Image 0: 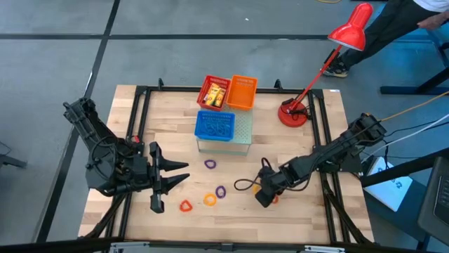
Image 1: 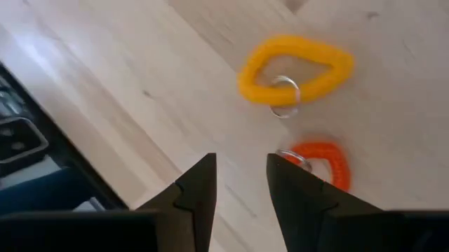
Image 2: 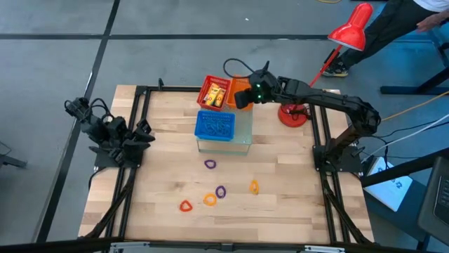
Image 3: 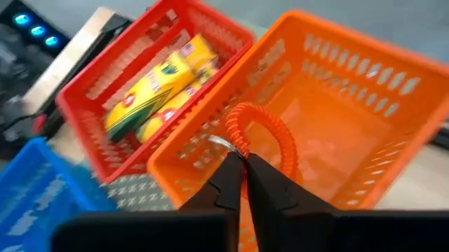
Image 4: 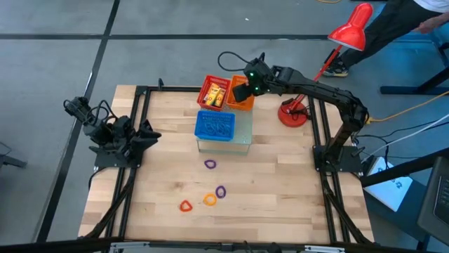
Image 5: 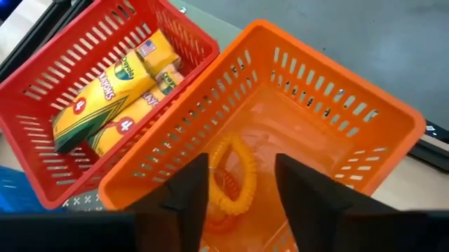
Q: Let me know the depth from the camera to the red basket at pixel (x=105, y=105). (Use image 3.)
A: The red basket at pixel (x=105, y=105) is at a depth of 23.5 cm.
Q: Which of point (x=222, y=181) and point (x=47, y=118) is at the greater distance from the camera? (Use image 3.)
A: Checking point (x=222, y=181) against point (x=47, y=118), the farther from the camera turns out to be point (x=47, y=118).
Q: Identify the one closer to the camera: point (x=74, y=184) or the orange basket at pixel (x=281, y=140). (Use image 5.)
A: Of point (x=74, y=184) and the orange basket at pixel (x=281, y=140), nearest the camera position is point (x=74, y=184).
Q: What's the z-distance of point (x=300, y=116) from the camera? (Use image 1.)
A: From where the picture was taken, point (x=300, y=116) is about 13.4 cm away.
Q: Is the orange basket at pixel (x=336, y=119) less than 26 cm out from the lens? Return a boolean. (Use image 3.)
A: True
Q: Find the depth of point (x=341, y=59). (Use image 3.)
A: The distance from the camera to point (x=341, y=59) is 15.9 cm.
